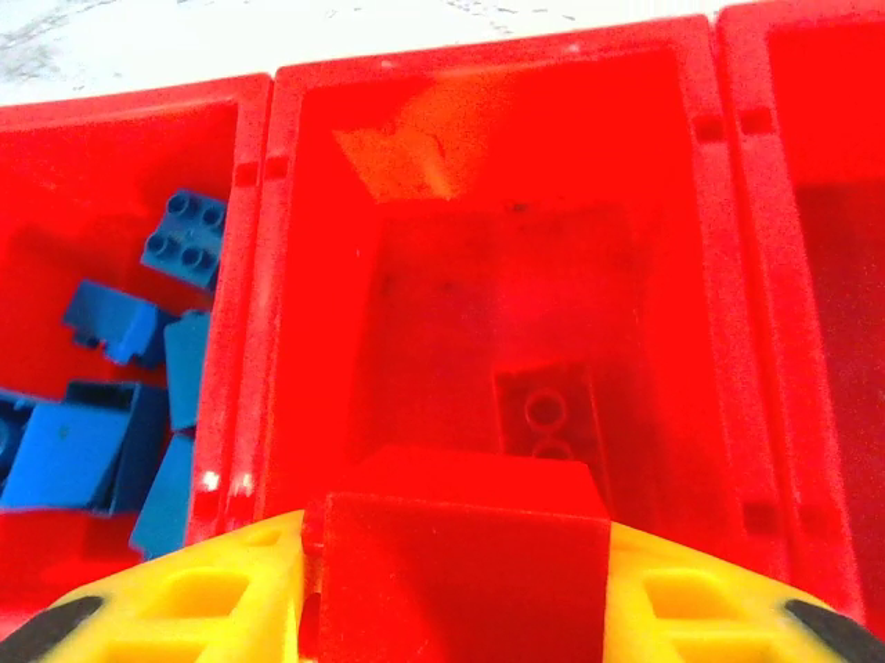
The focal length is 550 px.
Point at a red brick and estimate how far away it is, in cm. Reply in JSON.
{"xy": [469, 481], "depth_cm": 7.8}
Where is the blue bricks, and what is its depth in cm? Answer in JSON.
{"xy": [118, 402], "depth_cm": 20.3}
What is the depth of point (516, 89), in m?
0.15
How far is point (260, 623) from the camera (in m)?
0.07
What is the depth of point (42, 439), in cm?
16.1
